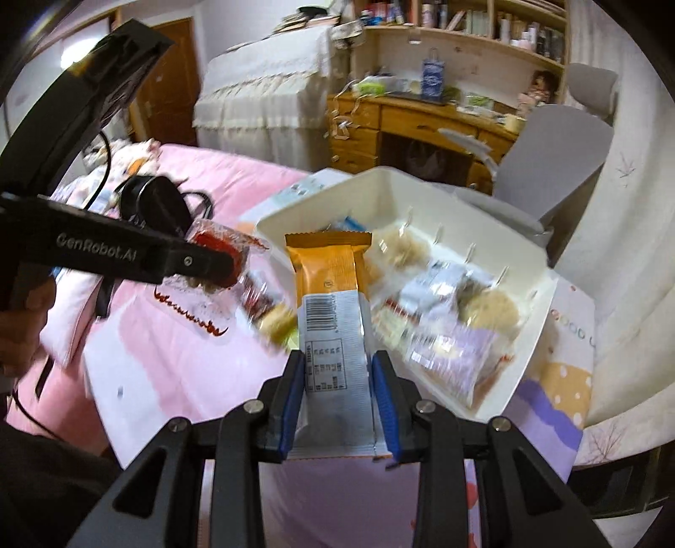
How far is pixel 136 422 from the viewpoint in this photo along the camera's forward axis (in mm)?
211

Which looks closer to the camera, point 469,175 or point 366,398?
point 366,398

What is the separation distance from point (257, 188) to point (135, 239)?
31.36 inches

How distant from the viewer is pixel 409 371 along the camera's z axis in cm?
17.7

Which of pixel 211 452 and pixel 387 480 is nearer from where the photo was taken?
pixel 211 452

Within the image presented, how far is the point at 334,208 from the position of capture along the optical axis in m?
0.365

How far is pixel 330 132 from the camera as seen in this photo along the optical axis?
1.284m

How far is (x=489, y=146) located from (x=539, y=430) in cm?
107.9

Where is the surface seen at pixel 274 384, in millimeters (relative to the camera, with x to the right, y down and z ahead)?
(-25, 36, 92)

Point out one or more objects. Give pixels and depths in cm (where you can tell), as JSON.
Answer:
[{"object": "white bin", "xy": [523, 367], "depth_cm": 16.4}, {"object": "red snack", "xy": [220, 249]}]

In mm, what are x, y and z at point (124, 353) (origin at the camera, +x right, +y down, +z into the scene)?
(-311, 91, 271)

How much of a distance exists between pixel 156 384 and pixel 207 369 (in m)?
0.079

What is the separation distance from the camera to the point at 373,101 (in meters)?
1.016

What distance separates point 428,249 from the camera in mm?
343

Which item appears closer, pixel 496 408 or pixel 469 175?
pixel 496 408

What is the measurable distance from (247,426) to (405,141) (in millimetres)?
1650

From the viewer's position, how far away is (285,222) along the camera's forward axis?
318 mm

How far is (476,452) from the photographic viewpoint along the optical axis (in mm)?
62
